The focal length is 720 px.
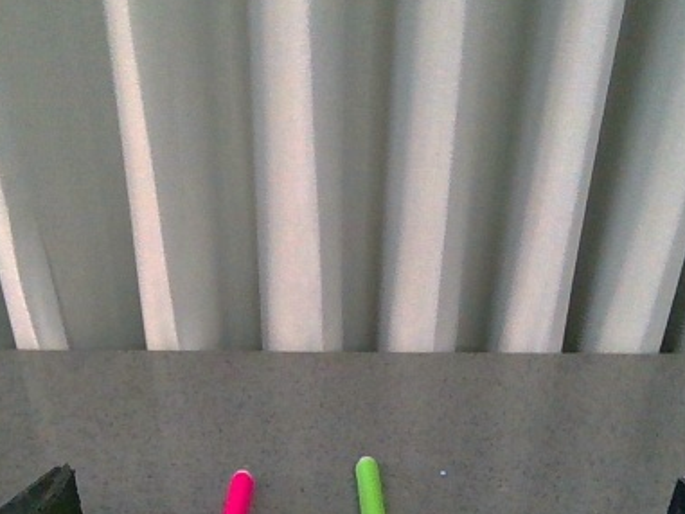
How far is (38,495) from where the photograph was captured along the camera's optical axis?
0.281ft

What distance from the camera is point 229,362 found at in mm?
646

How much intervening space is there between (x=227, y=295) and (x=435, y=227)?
0.691 feet

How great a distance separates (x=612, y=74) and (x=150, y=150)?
1.229 ft

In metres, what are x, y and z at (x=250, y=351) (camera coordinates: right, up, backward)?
(-0.093, -0.096, -0.715)

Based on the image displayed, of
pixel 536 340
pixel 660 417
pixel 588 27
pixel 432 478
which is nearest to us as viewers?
pixel 432 478

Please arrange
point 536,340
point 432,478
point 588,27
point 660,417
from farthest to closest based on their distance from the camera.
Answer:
point 536,340, point 660,417, point 588,27, point 432,478

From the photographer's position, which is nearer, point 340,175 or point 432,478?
point 432,478

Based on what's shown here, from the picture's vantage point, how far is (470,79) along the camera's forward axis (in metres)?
0.562

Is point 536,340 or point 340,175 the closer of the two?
point 340,175

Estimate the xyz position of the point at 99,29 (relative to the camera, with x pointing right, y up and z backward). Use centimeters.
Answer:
(-19.1, 17.8, -57.0)

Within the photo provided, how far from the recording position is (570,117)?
1.866ft

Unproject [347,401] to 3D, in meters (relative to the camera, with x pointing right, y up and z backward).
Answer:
(0.004, -0.122, -0.593)

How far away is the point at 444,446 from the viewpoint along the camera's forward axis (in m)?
0.540

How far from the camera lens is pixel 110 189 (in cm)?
62.5

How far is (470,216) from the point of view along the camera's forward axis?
2.082ft

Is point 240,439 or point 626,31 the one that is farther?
point 626,31

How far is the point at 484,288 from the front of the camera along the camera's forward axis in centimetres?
68.1

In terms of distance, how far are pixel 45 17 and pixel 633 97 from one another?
0.467 metres

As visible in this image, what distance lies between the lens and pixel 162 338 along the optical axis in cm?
66.4

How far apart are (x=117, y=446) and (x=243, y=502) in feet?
0.421

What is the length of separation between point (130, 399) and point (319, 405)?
159 mm

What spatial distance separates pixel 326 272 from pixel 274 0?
226 millimetres
